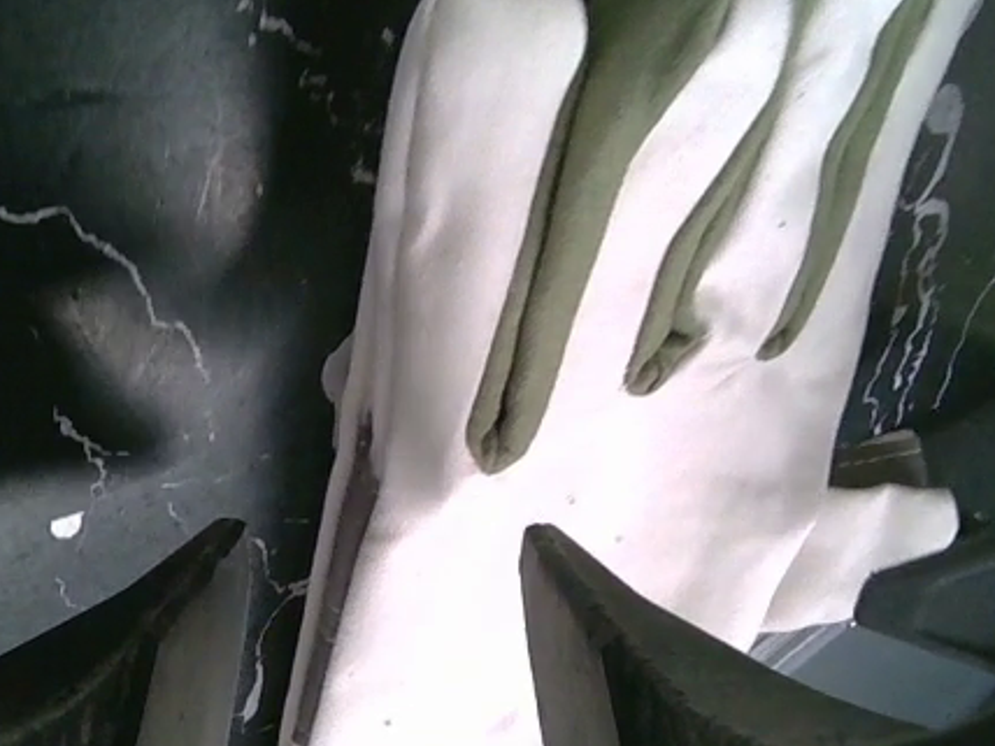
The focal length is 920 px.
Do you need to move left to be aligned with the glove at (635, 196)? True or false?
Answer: False
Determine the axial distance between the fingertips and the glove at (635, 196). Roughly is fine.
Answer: 0.03 m from the fingertips.
